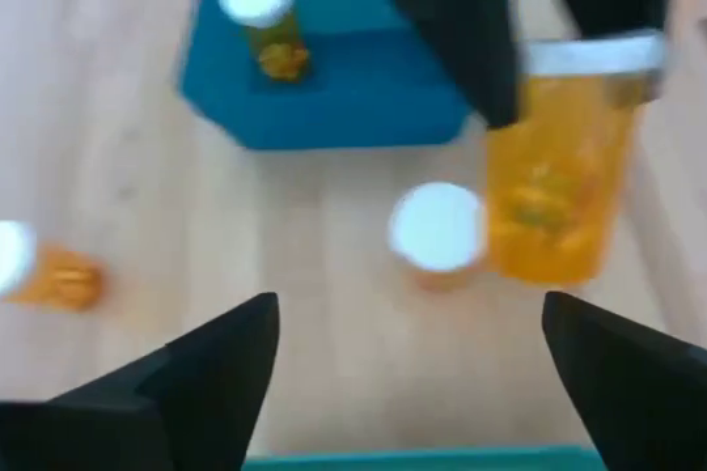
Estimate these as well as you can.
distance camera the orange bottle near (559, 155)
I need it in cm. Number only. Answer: 10.6
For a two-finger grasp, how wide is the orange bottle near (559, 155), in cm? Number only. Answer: 3.5
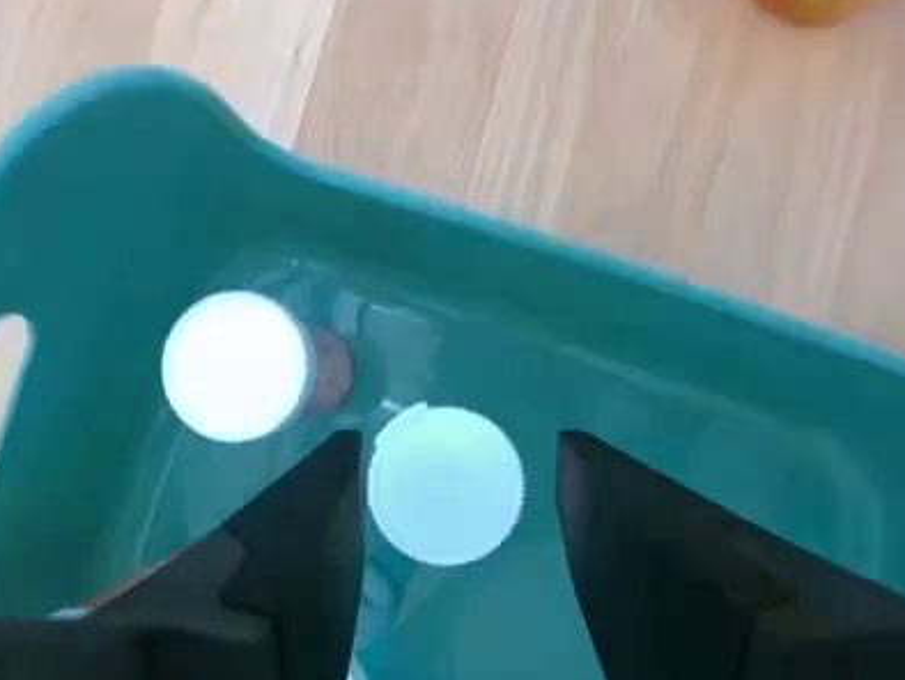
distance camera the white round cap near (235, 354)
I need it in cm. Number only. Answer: 12.8
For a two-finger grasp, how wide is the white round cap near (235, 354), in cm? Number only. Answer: 2.6
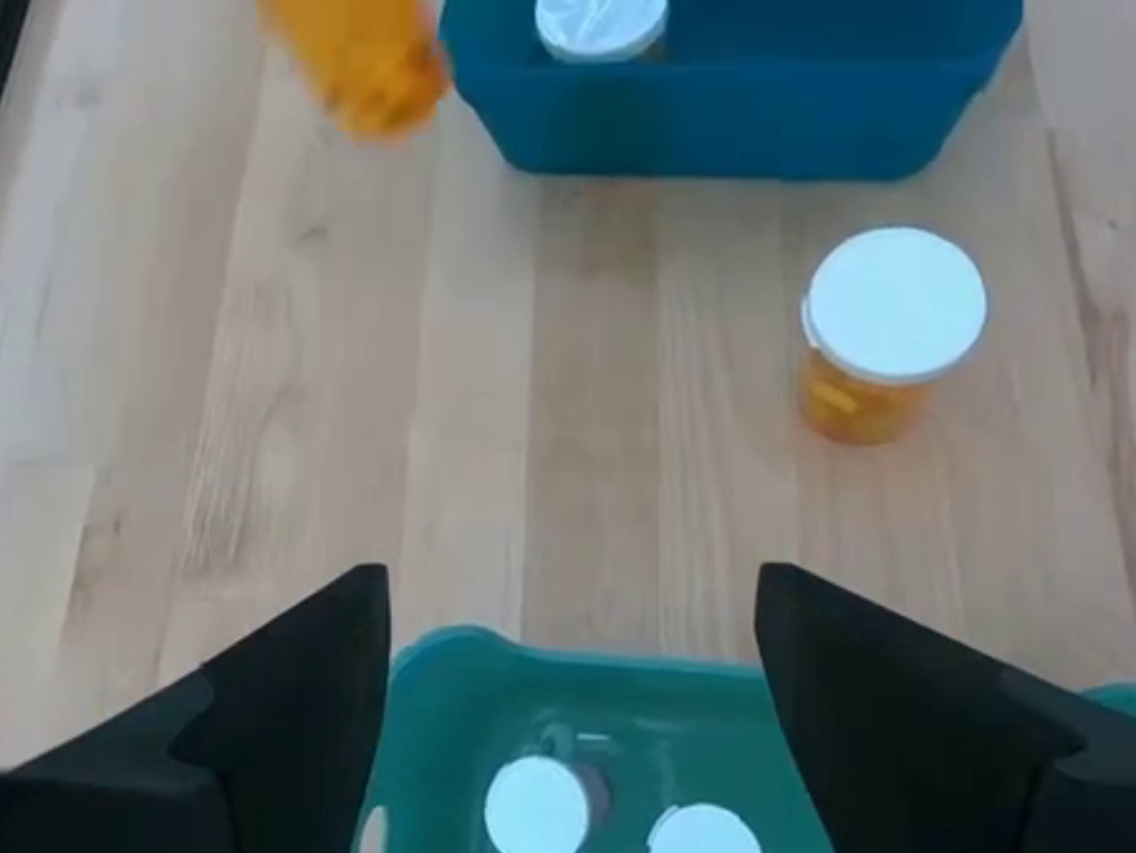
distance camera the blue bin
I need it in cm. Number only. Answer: 25.7
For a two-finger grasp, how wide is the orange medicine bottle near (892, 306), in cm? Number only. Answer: 4.1
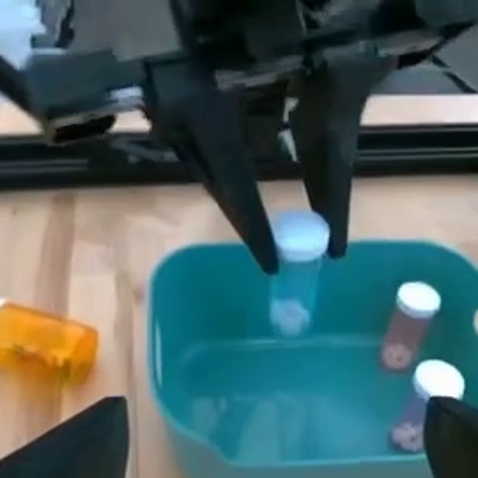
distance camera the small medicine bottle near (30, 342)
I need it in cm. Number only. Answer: 35.6
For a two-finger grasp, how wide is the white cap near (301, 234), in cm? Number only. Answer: 2.2
